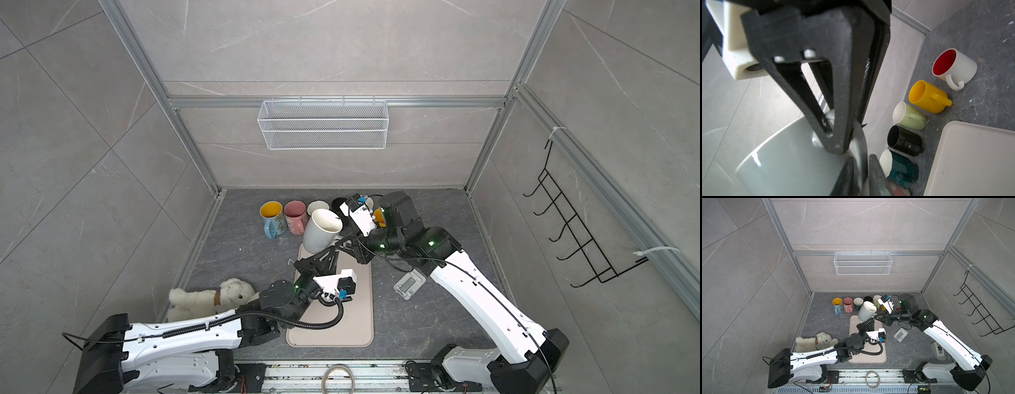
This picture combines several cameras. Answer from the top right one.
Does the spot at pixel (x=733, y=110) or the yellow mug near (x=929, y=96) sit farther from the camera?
spot at pixel (x=733, y=110)

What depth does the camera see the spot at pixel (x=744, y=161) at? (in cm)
8.2

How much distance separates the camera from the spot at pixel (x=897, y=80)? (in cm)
69.7

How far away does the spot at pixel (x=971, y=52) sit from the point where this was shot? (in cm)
37.4

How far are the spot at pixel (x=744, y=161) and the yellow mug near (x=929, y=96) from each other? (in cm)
41.2

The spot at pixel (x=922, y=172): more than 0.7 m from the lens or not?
Nope.

